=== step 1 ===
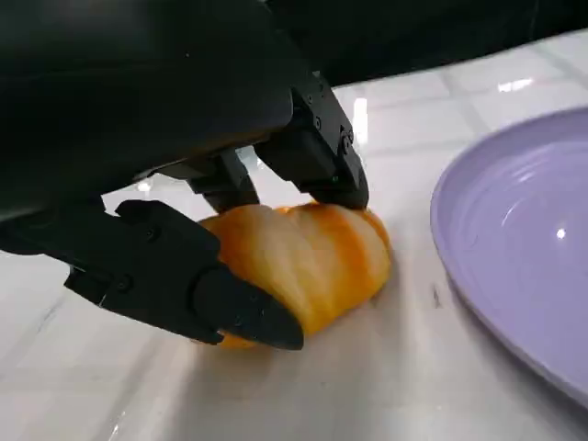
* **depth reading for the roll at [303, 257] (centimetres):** 13.7
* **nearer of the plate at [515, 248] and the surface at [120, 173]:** surface at [120, 173]
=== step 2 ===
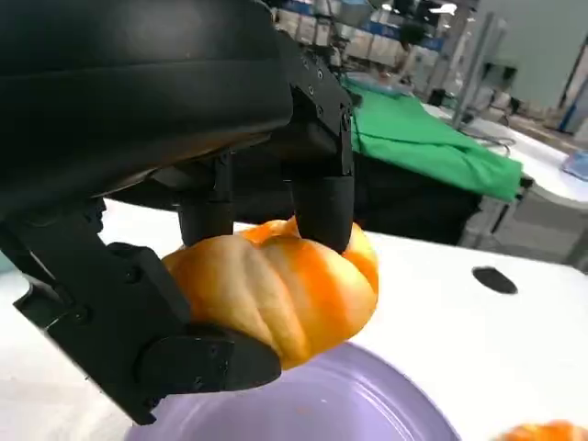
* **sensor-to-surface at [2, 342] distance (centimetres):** 24.1
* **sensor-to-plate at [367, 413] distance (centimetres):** 24.4
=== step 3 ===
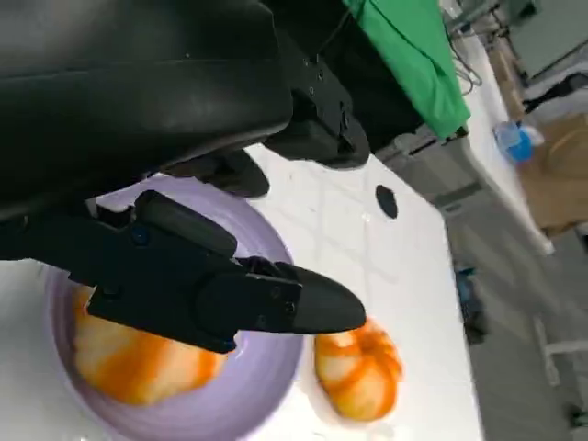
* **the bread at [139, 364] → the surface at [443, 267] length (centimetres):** 53.2
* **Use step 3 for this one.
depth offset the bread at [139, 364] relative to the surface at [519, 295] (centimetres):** -262.9
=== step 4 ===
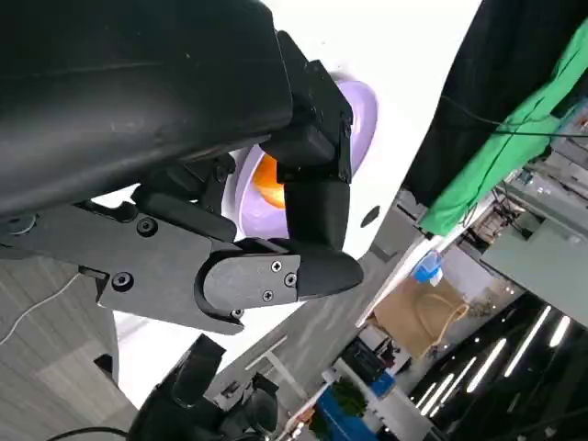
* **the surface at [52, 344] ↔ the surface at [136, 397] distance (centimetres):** 117.1
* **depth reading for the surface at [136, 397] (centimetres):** 45.4
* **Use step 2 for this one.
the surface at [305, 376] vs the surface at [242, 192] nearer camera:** surface at [305, 376]
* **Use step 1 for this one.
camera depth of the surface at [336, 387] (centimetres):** 13.5
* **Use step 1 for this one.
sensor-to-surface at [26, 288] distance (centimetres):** 23.7
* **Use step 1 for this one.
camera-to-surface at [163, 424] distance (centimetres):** 13.9
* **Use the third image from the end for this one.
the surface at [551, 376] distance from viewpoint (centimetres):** 33.0
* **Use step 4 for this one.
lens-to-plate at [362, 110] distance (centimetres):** 38.3
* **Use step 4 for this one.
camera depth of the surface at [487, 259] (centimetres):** 120.0
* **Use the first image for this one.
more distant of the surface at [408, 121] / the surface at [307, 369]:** surface at [408, 121]
